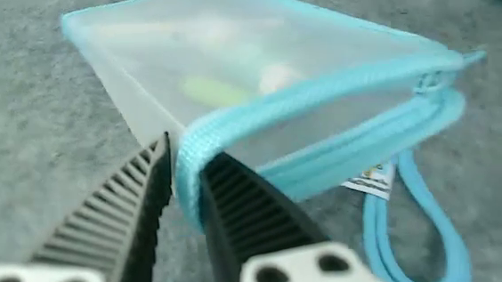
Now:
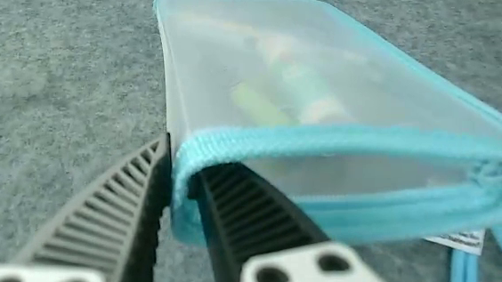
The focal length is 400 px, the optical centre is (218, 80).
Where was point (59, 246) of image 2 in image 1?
on the gripper
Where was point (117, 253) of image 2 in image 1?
on the gripper
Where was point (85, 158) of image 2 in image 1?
out of view
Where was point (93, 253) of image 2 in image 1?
on the gripper
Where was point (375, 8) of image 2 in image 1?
out of view
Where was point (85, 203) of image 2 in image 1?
on the gripper
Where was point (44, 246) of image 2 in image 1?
on the gripper
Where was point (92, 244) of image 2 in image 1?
on the gripper
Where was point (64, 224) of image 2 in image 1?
on the gripper
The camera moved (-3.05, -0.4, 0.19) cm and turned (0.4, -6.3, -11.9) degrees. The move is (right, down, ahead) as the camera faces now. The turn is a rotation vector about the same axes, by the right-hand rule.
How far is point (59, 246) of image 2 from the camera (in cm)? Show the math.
Same point in image 1: it moves with the camera, so can't triangulate
Depth by eye: about 8.1 cm
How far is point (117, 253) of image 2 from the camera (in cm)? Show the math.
Same point in image 1: it moves with the camera, so can't triangulate
Depth by eye: about 8.0 cm
